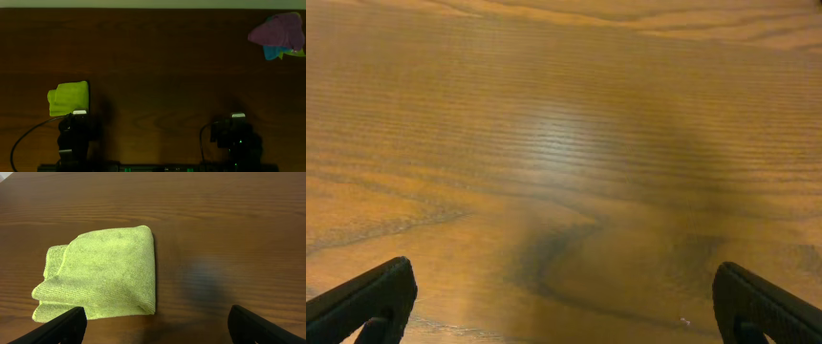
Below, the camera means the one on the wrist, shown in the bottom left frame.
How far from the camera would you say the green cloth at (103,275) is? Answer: approx. 188 mm
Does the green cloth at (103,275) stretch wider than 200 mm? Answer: no
